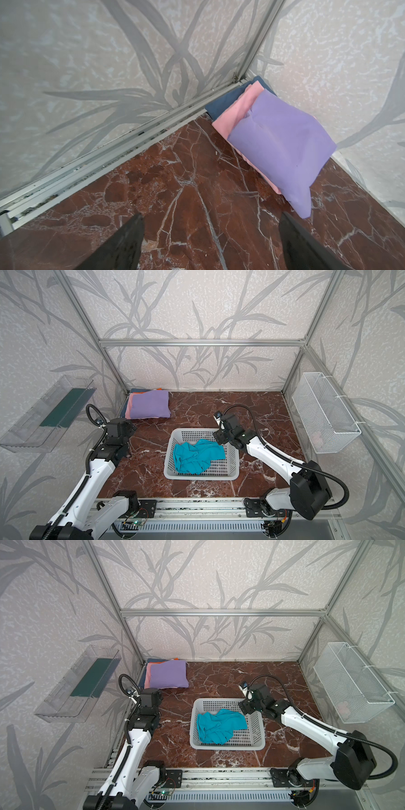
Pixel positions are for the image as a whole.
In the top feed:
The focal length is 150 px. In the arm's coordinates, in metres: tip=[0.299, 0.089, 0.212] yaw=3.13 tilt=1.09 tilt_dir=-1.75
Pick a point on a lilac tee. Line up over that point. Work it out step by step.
Lilac tee: at (280, 145)
Where the gripper would land: (172, 237)
Offset right in the picture ≈ 0.184 m
Offset up in the picture ≈ 0.143 m
Picture right, in the arm's axes = (cos(yaw), sin(yaw)) = (cos(3.13), sin(3.13)) = (-1.000, 0.012)
Picture up, in the arm's axes = (-sin(yaw), cos(yaw)) = (-0.012, -1.000)
Move = offset right × picture right + offset up × picture up = 0.184 × (-1.000, 0.012) + 0.143 × (-0.012, -1.000) = (-0.186, -0.141) m
Target = tip + move = (0.299, 0.089) + (-0.186, -0.141) = (0.113, -0.052) m
Length of the move = √((-0.186)² + (-0.141)²) = 0.233 m
Lined up to begin with (within 0.02 m)? 0.233 ≥ 0.02, so no
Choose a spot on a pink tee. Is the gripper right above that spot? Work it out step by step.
Pink tee: at (236, 116)
Where the gripper would land: (172, 237)
Offset right in the picture ≈ 0.106 m
Offset up in the picture ≈ 0.211 m
Picture right, in the arm's axes = (cos(yaw), sin(yaw)) = (cos(3.13), sin(3.13)) = (-1.000, 0.012)
Picture up, in the arm's axes = (-sin(yaw), cos(yaw)) = (-0.012, -1.000)
Move = offset right × picture right + offset up × picture up = 0.106 × (-1.000, 0.012) + 0.211 × (-0.012, -1.000) = (-0.109, -0.210) m
Target = tip + move = (0.299, 0.089) + (-0.109, -0.210) = (0.190, -0.121) m
Length of the move = √((-0.109)² + (-0.210)²) = 0.237 m
Lined up (within 0.02 m)? 0.237 ≥ 0.02, so no
